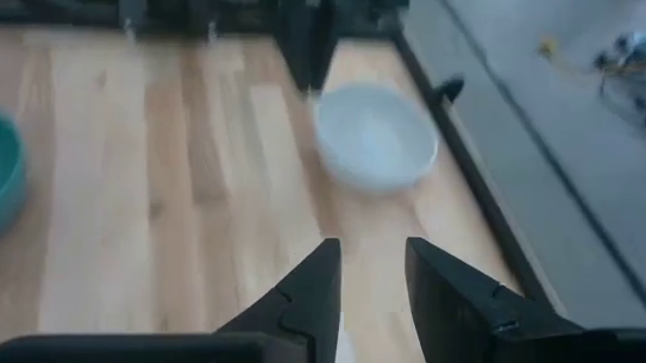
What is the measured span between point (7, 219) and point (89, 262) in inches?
2.89

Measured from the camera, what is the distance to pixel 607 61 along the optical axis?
8.985ft

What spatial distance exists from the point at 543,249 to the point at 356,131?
1.512 meters

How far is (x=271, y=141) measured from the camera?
49.4 centimetres

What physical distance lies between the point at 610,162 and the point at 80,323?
8.492ft

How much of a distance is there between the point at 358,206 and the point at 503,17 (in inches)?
114.26

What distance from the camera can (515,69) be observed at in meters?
2.430

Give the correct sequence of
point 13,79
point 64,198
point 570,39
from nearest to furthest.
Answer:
point 64,198 → point 13,79 → point 570,39

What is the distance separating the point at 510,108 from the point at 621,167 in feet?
2.336

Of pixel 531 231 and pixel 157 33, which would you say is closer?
pixel 157 33

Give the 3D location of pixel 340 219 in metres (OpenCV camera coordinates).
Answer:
(0.021, 0.045, 0.453)

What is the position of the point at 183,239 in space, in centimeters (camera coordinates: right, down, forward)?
(-14.1, 5.9, 39.7)

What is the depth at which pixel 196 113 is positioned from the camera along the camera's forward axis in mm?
490

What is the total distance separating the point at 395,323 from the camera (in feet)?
1.309

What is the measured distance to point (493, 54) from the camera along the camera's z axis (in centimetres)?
246.4

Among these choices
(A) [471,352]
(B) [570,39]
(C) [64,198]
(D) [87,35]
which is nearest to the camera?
(A) [471,352]

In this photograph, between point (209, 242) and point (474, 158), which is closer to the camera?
point (209, 242)

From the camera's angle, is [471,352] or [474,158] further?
[474,158]

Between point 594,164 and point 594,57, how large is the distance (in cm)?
118.0

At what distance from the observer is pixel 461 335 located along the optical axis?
6.9 cm

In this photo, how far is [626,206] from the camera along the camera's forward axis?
1.955m

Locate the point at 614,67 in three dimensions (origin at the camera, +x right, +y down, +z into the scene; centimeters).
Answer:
(211.2, -82.8, 270.9)

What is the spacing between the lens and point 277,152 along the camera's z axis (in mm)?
487
